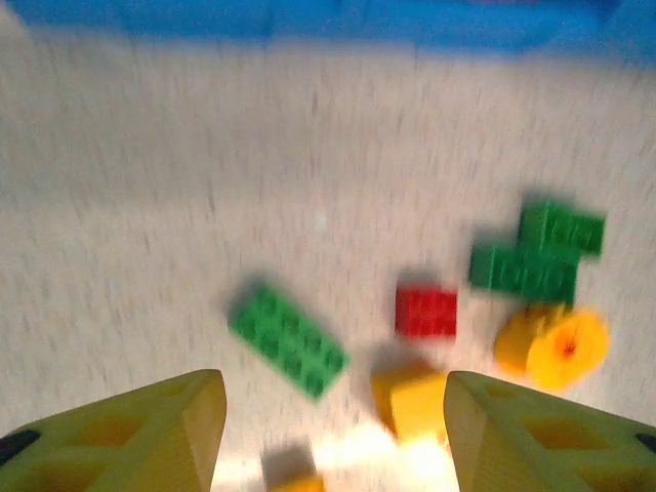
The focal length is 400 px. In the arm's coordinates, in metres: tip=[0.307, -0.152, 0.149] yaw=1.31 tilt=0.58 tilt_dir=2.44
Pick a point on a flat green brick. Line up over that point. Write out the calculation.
Flat green brick: at (289, 340)
Where the gripper would land: (272, 320)
Gap right in the image ~ 0.010 m
Gap up in the image ~ -0.011 m
Image right, in the arm's axes = (cos(yaw), sin(yaw)) = (cos(1.31), sin(1.31)) = (0.258, 0.966)
Image up, in the arm's axes = (-sin(yaw), cos(yaw)) = (-0.966, 0.258)
Move = gap right * image right + gap up * image up = 0.010 * (0.258, 0.966) + (-0.011) * (-0.966, 0.258) = (0.013, 0.007) m
Target = tip + move = (0.307, -0.152) + (0.013, 0.007) = (0.320, -0.145) m
Distance to move = sqrt(0.013**2 + 0.007**2) = 0.015 m
Already lined up (within 0.02 m)? 0.015 < 0.02, so yes
